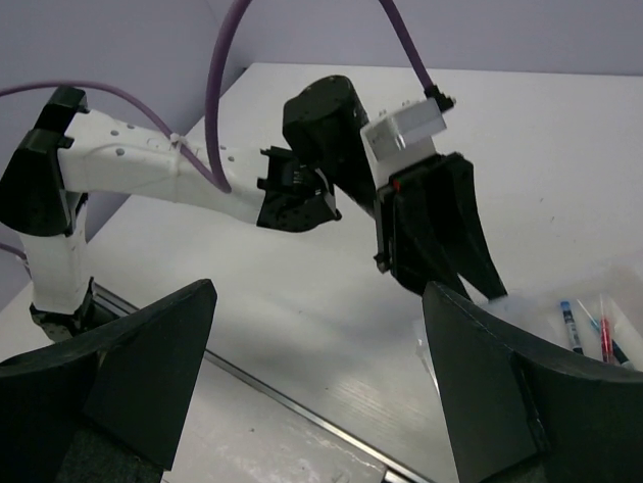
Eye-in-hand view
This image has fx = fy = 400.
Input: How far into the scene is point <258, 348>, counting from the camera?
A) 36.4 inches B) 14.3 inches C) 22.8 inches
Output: C
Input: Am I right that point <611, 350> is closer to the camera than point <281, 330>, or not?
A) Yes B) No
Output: A
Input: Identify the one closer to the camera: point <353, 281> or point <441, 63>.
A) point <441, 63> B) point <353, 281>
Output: B
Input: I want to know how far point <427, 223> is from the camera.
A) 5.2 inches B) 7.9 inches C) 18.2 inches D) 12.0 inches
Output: D
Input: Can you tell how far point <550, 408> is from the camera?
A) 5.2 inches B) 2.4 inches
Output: B
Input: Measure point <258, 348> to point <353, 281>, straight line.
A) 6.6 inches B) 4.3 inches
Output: A
